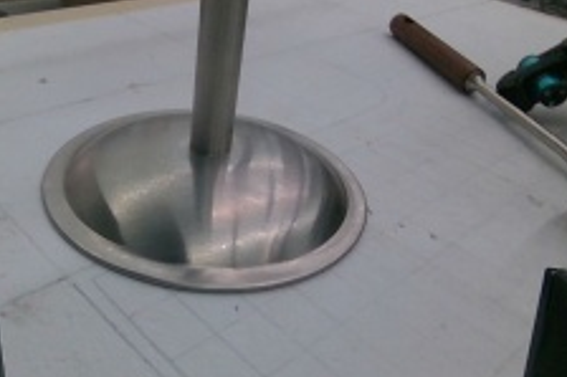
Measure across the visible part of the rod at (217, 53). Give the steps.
True size ≈ 1.8 cm
Edges: (198, 52), (241, 56)
Apparent size = √((241 - 198)² + (56 - 52)²) = 43 px
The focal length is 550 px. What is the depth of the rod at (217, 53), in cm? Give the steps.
Depth = focal length × true size / apparent size = 550 × 1.8 / 43 = 23.0 cm
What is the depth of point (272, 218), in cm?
23.9
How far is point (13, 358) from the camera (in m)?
0.172
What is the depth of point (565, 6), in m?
3.244
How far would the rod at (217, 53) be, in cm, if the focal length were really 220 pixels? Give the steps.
Depth = focal length × true size / apparent size = 220 × 1.8 / 43 = 9.2 cm
